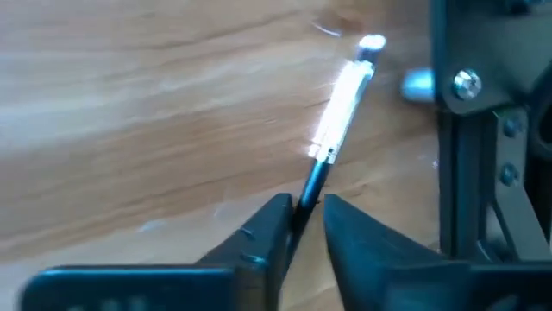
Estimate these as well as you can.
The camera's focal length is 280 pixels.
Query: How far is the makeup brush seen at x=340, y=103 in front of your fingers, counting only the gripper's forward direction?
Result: 0.012 m.
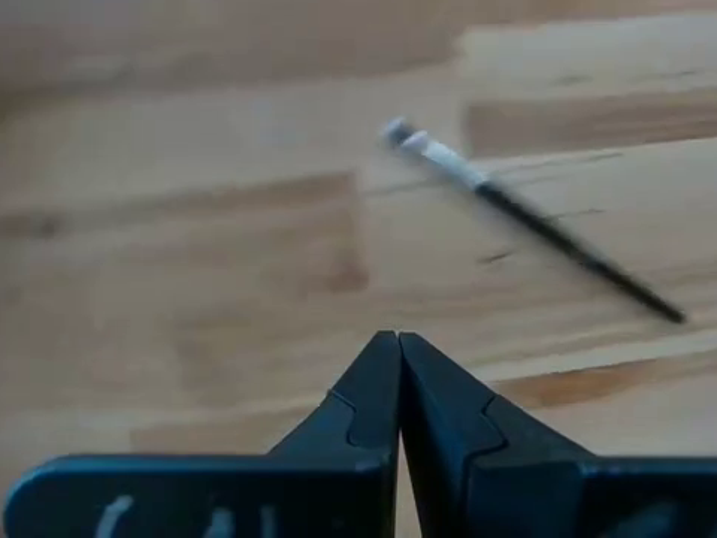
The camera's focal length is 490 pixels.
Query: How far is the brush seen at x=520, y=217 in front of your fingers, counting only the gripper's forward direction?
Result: 0.079 m.
